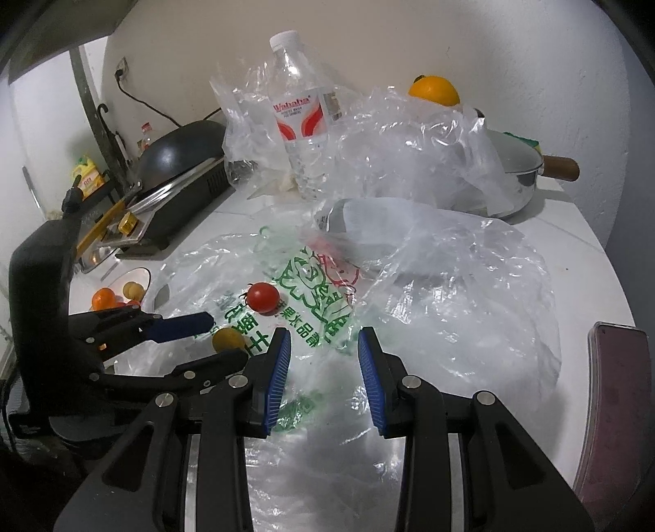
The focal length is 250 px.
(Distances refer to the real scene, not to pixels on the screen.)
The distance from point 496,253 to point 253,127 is 29.3 cm.
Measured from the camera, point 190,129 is 45.6 cm away.
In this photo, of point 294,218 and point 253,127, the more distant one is point 253,127.
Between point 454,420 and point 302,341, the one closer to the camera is point 454,420.
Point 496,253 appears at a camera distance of 12.3 cm.
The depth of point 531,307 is 9.6 cm.
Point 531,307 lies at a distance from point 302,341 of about 15.5 cm.
